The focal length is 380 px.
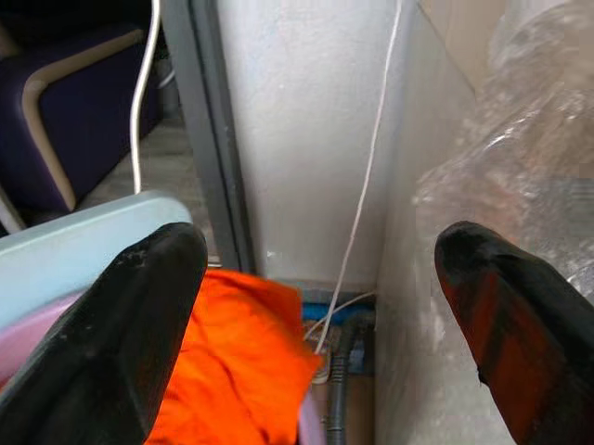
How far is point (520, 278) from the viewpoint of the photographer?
7.1cm

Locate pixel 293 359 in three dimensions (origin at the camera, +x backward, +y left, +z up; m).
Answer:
(-0.282, 0.004, -0.102)

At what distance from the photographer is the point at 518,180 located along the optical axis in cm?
16.9

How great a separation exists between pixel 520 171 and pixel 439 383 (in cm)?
19.4

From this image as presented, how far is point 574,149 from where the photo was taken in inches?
6.07

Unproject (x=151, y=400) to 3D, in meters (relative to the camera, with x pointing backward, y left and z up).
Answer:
(-0.069, 0.027, -0.033)

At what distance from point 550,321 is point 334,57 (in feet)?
2.25

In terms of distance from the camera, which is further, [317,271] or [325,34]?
[317,271]

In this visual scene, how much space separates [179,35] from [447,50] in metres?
0.44

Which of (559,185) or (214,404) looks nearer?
(559,185)

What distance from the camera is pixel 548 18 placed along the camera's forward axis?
0.532 feet

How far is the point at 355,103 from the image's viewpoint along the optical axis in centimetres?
71.6

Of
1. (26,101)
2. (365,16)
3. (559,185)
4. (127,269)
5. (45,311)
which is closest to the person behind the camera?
(127,269)

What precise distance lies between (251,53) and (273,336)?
56.0 centimetres

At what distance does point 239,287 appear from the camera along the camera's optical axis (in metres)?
0.35

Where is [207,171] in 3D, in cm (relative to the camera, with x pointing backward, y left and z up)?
(-78.6, 19.0, 10.8)

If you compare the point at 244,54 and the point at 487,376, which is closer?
the point at 487,376

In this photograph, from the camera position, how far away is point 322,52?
26.34 inches

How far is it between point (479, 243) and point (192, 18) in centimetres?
66.2

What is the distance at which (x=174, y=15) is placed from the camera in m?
0.61

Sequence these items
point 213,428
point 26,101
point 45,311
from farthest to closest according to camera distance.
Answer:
point 26,101 > point 45,311 > point 213,428

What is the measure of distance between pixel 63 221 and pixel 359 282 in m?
0.74

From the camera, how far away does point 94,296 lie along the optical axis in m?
0.07
